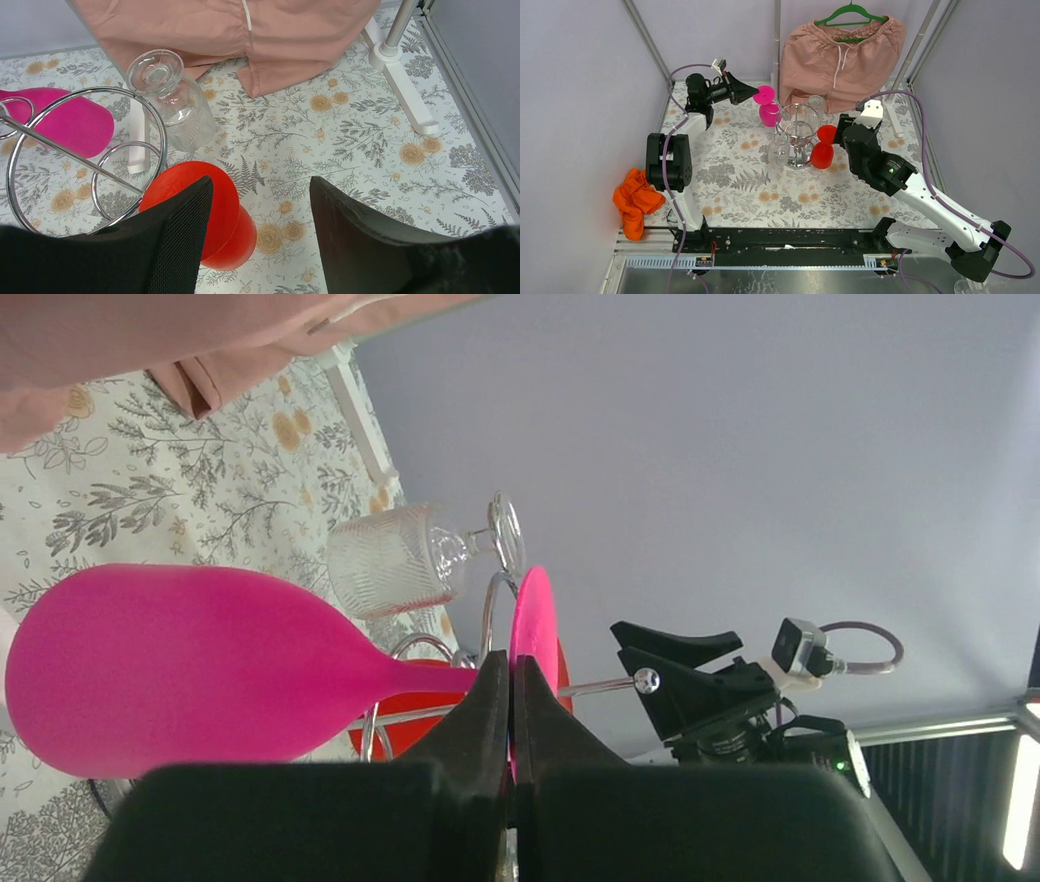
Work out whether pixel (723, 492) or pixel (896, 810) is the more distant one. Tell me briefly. The farther one is pixel (896, 810).
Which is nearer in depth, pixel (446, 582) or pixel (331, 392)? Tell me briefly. Pixel (446, 582), it seems.
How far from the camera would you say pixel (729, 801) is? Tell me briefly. Looks like 3.2 cm.
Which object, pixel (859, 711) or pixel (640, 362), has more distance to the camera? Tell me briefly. Looks like pixel (859, 711).
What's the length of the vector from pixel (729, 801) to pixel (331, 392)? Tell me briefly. The distance is about 71.0 cm.
